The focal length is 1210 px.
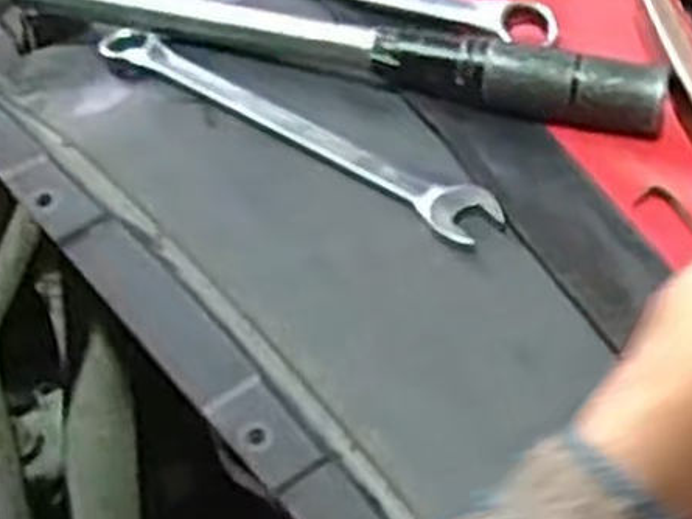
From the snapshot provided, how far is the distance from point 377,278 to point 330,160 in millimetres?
55

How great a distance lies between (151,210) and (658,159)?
0.180 meters

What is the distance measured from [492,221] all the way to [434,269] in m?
0.029

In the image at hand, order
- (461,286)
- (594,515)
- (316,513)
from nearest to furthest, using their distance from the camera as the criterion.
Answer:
(594,515), (316,513), (461,286)

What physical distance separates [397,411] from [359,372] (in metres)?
0.018

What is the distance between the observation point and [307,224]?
16.46 inches

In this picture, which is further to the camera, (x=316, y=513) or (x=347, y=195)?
(x=347, y=195)

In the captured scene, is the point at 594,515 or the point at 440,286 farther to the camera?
the point at 440,286

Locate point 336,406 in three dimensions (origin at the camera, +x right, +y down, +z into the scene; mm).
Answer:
(-2, 45, 375)

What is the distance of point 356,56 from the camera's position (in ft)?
1.516

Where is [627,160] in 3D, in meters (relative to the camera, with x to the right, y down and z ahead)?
(0.103, -0.036, 0.436)

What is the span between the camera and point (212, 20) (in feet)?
1.539

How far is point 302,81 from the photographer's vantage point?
46.5cm

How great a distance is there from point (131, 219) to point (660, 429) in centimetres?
26.1

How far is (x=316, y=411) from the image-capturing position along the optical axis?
1.226 ft

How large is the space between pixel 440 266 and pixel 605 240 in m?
0.058

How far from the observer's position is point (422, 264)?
15.94 inches

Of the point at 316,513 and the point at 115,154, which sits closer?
the point at 316,513

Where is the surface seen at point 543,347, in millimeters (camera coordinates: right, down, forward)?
(62, 28, 379)

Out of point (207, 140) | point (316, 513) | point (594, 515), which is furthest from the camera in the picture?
point (207, 140)

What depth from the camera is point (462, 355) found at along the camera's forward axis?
1.254ft

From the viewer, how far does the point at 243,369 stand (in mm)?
381

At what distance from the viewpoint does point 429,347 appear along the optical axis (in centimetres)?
38.5
